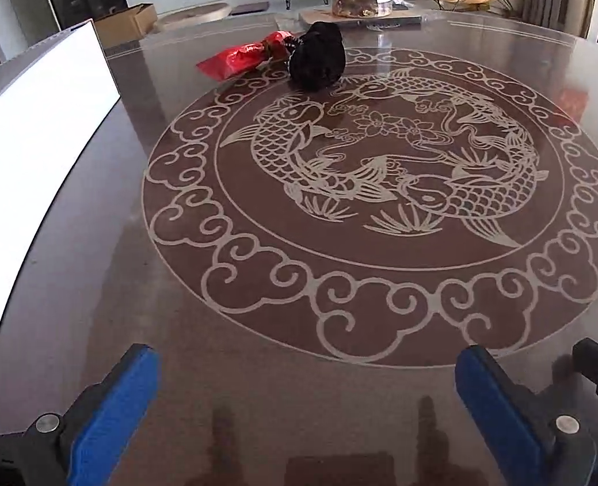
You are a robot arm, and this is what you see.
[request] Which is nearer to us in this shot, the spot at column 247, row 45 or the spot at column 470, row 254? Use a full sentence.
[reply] For the spot at column 247, row 45 versus the spot at column 470, row 254, closer to the camera is the spot at column 470, row 254.
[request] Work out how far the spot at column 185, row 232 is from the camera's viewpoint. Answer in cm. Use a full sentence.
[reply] Seen from the camera, the spot at column 185, row 232 lies at a depth of 20.0 cm.
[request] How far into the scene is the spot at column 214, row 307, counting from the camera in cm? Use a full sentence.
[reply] From where the picture was taken, the spot at column 214, row 307 is about 16.8 cm away.
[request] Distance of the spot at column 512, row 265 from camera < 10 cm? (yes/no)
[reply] No.
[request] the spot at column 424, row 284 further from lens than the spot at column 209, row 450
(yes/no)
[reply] Yes.
